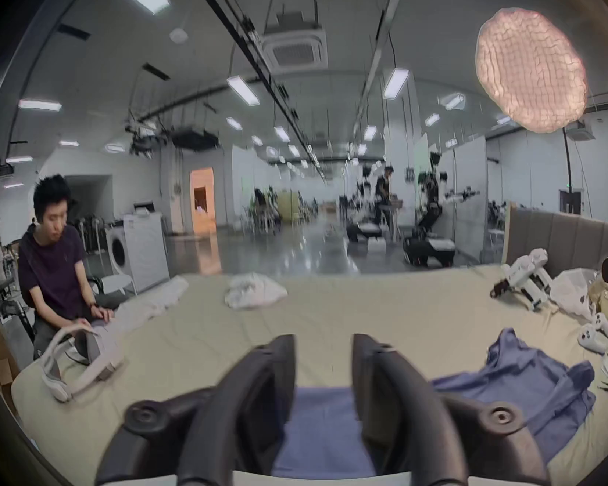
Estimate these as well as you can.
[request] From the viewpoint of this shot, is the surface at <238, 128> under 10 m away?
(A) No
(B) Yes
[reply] B
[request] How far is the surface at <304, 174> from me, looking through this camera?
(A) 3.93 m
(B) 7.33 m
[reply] B
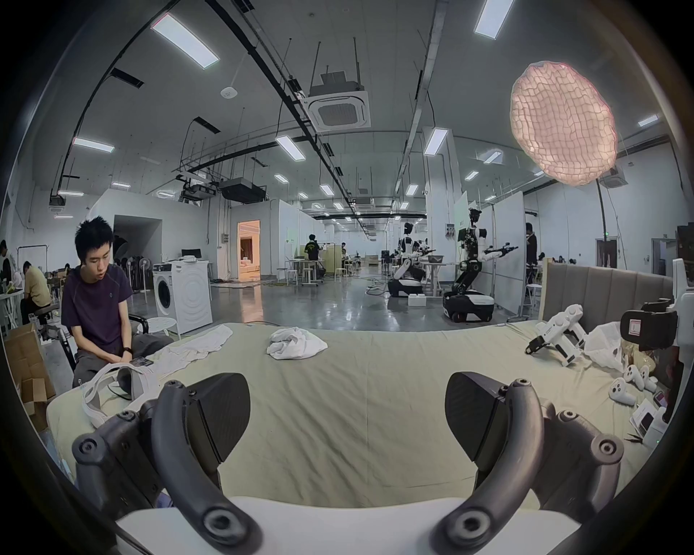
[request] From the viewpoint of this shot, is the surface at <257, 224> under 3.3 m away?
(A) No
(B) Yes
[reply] A
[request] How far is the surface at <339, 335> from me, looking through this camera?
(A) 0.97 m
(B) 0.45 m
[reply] A
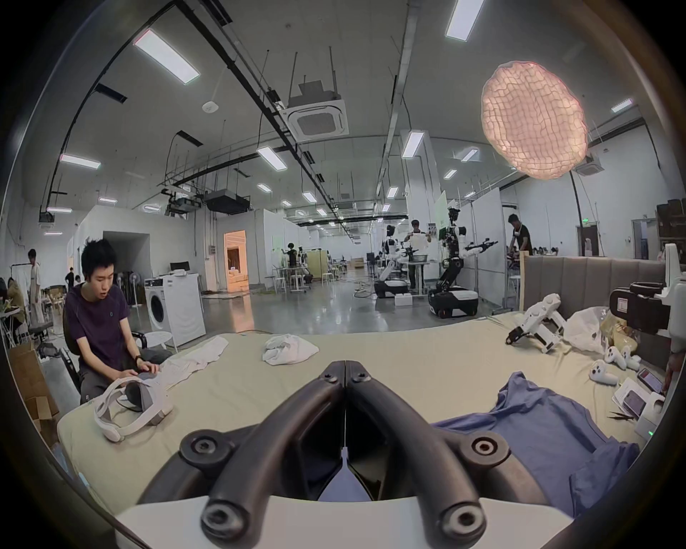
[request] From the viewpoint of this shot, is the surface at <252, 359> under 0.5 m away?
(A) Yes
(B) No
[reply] B
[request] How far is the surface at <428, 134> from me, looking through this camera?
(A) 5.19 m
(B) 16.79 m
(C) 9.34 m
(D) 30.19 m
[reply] A
